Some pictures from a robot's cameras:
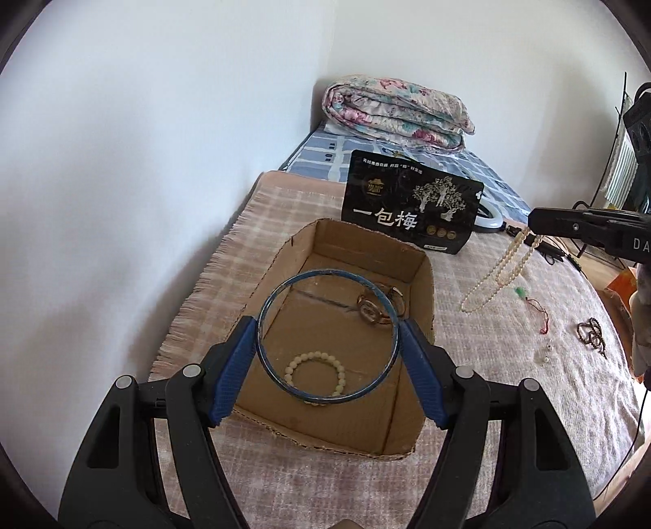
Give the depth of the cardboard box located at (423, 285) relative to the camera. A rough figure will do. The depth is 12 inches.
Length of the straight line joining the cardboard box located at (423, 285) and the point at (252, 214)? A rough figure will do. Just about 12 inches.
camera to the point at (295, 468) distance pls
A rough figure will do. I'd estimate 7 inches.
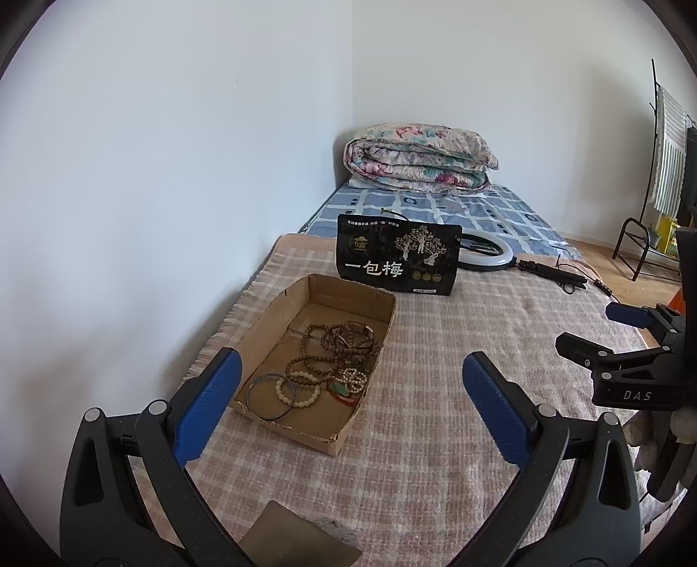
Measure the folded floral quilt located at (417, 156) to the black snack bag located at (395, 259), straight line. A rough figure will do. Approximately 34 inches.
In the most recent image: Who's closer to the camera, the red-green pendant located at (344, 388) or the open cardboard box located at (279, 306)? The red-green pendant is the nearer one.
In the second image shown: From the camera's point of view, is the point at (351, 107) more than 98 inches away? no
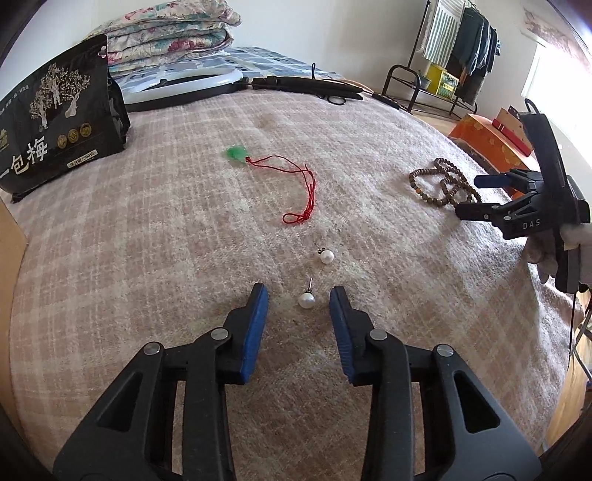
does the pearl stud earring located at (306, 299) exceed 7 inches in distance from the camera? no
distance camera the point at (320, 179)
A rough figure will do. The point at (320, 179) sits about 8 inches away.
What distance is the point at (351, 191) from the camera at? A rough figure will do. Roughly 8 inches.
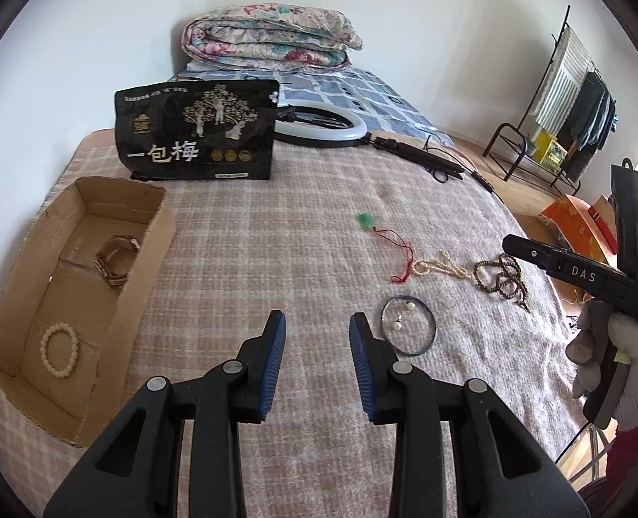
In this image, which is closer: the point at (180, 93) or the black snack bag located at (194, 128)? The nearer one is the point at (180, 93).
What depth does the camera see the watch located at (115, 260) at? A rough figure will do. Roughly 9 inches.
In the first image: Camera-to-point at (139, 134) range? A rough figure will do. Approximately 7 inches.
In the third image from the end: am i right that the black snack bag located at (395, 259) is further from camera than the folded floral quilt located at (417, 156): no
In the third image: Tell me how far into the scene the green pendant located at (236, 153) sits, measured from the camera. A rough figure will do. About 8 inches from the camera.
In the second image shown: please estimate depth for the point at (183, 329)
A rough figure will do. Around 15 inches.
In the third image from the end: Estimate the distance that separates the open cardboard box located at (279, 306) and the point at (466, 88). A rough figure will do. Best guess: 66 inches.
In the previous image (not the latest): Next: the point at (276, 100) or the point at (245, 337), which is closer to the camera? It's the point at (245, 337).
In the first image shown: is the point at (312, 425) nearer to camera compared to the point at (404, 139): yes
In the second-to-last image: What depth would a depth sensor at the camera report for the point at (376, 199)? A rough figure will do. 7 inches from the camera.
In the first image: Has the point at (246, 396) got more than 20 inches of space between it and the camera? no
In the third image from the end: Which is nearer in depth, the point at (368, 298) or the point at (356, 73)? Pretty sure it's the point at (368, 298).
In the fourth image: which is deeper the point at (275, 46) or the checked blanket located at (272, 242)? The point at (275, 46), by depth.
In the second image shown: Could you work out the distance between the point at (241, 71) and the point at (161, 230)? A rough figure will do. Around 14 inches.
